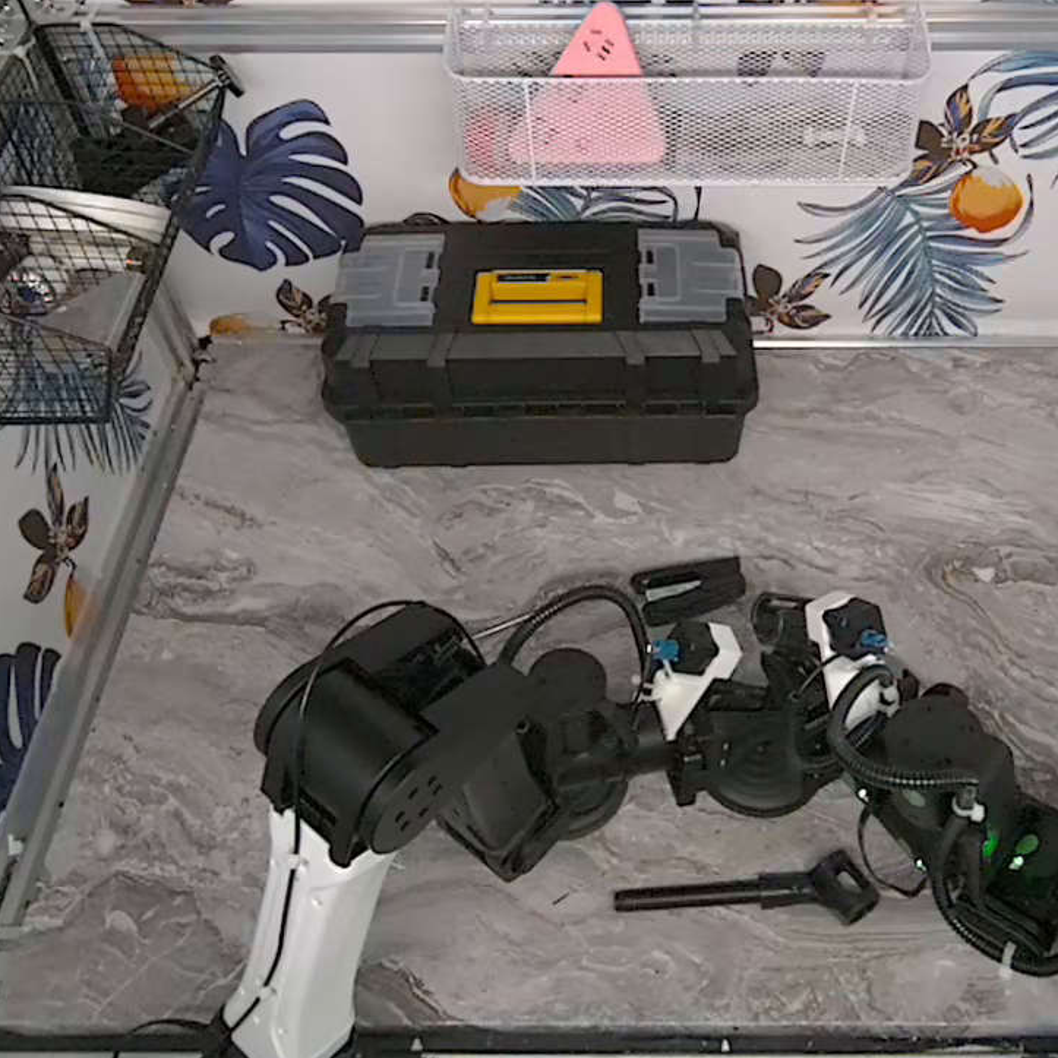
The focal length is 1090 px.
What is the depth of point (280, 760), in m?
0.56
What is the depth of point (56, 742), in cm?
98.0
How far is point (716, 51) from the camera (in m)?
0.95
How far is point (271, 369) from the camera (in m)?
1.22
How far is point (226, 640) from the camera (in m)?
1.00
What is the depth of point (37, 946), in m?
0.84
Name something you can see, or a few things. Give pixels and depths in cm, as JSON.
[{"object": "black plastic toolbox", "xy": [455, 343], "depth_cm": 99.5}, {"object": "black wire basket", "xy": [8, 268], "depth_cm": 85.1}, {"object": "pink triangular object", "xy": [597, 103], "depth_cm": 93.8}]
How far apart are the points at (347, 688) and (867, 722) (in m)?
0.35
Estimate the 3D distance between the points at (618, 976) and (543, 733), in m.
0.22
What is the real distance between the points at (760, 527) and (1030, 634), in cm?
27.0
